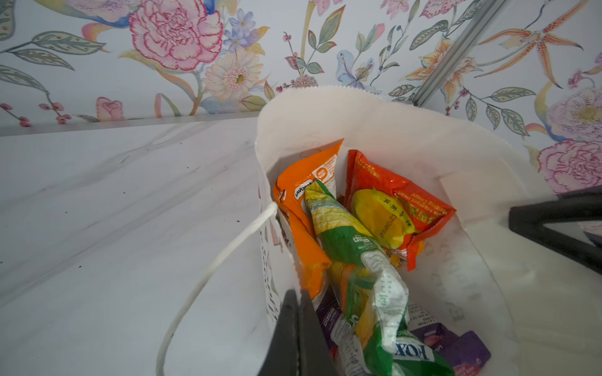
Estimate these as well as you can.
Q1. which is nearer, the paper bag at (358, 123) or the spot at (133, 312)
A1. paper bag at (358, 123)

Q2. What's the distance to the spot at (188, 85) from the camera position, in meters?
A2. 0.461

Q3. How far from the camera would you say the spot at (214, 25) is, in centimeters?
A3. 39.7

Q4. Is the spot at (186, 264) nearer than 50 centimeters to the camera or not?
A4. yes

